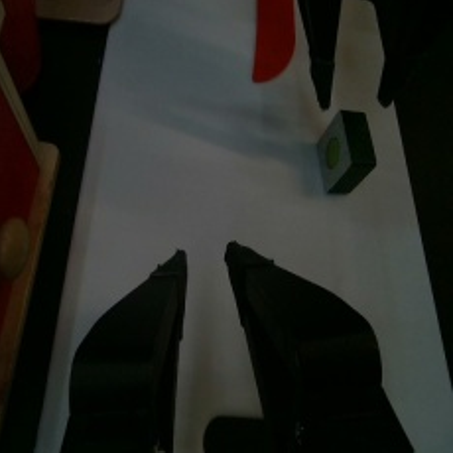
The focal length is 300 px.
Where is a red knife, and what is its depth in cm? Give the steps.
Location: (270, 28)
Endpoints: (256, 19), (294, 20)
Size in the image = √((294 − 256)² + (20 − 19)²) = 38 px
Physical size ≈ 3.9 cm
Distance from the camera = focal length × physical size / size in the image = 300 × 3.9 / 38 = 30.8 cm
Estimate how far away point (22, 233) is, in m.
0.153
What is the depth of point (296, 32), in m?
0.298
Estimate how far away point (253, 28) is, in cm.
29.2
